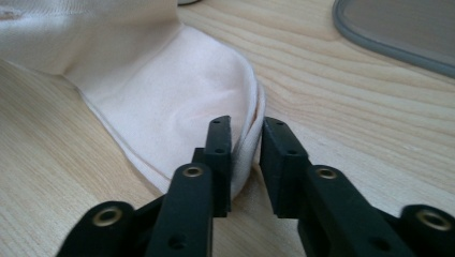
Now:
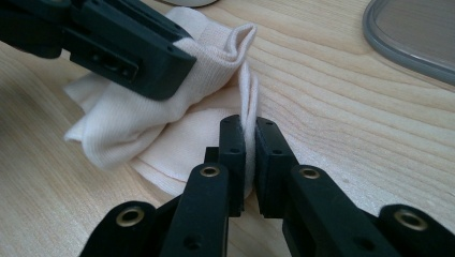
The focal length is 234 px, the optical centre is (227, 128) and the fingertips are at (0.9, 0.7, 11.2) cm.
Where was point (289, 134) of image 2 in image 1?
[272, 108]
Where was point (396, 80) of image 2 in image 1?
[361, 61]
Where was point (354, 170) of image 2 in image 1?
[328, 135]
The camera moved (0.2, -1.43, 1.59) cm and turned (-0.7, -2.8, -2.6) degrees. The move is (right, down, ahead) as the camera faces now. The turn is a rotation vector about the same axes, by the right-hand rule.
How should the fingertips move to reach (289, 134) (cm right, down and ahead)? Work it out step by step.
Same point in image 1: (272, 108)
Lens distortion: small
Without the rotation = (272, 108) rotated by (0.7, 2.8, 2.6) degrees = (285, 107)
Shift in y = 107 − 134 = -27 px
Pixels from centre = 107 − 128 = -21 px
Depth = (focal length × move down − pixels from centre × move ahead) ÷ shift = (234 × (-1.43) − (-21) × 1.59) ÷ (-27) = (-334.62 − (-33.39)) ÷ (-27) = -301.23 ÷ (-27) = 11.2 cm
Right of the camera = (x − centre x) × depth ÷ focal length = (289 − 227) × 11.2 ÷ 234 = 3.0 cm
Down from the camera = (y − centre y) × depth ÷ focal length = (134 − 128) × 11.2 ÷ 234 = 0.3 cm
Offset = (right, down, depth) − fingertips = (3.0, 0.3, 11.2) − (0.9, 0.7, 11.2) = (2.1, -0.4, 0.0) cm
Between the fingers? maybe
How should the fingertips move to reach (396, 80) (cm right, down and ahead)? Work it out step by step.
Same point in image 1: (361, 61)
Lens distortion: small
Without the rotation = (361, 61) rotated by (0.7, 2.8, 2.6) degrees = (380, 62)
Shift in y = 62 − 80 = -18 px
Pixels from centre = 62 − 128 = -66 px
Depth = (focal length × move down − pixels from centre × move ahead) ÷ shift = (234 × (-1.43) − (-66) × 1.59) ÷ (-18) = (-334.62 − (-104.94)) ÷ (-18) = -229.68 ÷ (-18) = 12.8 cm
Right of the camera ≈ 9.4 cm
Down from the camera ≈ -2.6 cm
Offset = (right, down, depth) − fingertips = (9.4, -2.6, 12.8) − (0.9, 0.7, 11.2) = (8.5, -3.3, 1.6) cm
Between the fingers? no
